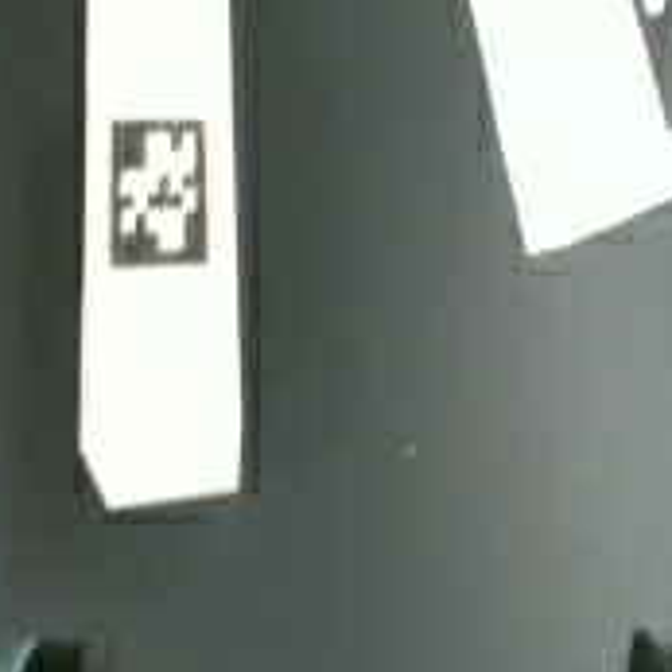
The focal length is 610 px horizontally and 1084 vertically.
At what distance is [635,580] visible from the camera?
16.4 centimetres

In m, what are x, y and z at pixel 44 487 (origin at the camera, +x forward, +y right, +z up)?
(0.146, -0.069, -0.020)

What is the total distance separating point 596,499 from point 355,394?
0.221 feet

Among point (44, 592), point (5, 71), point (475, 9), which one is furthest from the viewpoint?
point (475, 9)

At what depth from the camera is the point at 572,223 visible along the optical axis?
7.13 inches

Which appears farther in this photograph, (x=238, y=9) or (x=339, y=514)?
(x=238, y=9)

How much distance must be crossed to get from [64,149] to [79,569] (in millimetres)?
63

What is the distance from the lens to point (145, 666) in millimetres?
141

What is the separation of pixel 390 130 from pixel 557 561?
0.081 metres

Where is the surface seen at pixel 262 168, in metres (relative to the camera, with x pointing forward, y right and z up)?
(0.170, -0.020, 0.026)

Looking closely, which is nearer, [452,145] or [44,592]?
[44,592]

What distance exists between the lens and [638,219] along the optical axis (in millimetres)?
186

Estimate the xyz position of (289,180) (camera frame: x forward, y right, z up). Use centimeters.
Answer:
(17.1, -1.3, 2.4)

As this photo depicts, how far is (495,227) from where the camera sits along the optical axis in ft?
0.581

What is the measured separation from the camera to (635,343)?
6.98 inches

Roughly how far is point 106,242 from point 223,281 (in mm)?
24

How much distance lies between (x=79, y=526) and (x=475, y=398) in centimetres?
10.2

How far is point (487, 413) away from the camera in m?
0.166

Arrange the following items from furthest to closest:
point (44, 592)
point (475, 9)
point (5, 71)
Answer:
1. point (475, 9)
2. point (5, 71)
3. point (44, 592)

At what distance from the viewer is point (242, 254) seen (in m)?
0.164

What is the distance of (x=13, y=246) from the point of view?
15.6 cm

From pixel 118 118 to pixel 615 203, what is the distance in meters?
0.140

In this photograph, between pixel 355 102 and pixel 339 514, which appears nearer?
pixel 339 514
